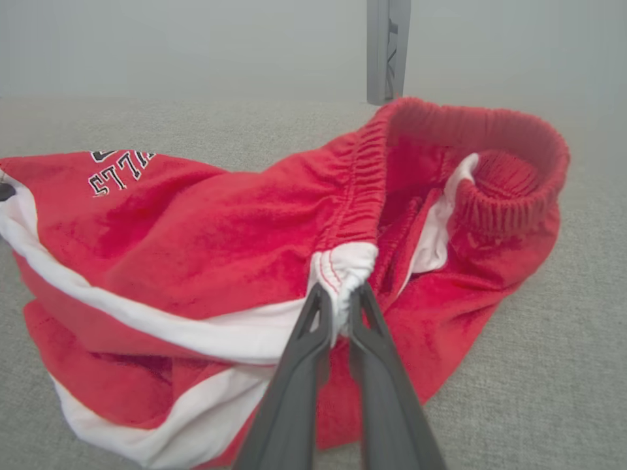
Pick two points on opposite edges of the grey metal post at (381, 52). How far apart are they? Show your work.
Physical size ≈ 6.8 cm
Endpoints: (366, 52), (406, 52)
Size in the image = 406 − 366 = 40 px
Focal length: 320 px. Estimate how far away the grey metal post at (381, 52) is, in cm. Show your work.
Distance = focal length × physical size ÷ size in the image = 320 × 6.8 ÷ 40 = 54.4 cm
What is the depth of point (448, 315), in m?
0.134
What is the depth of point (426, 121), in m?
0.129
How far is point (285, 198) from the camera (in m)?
0.134
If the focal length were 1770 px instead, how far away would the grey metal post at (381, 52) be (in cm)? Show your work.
Distance = focal length × physical size ÷ size in the image = 1770 × 6.8 ÷ 40 = 300.9 cm
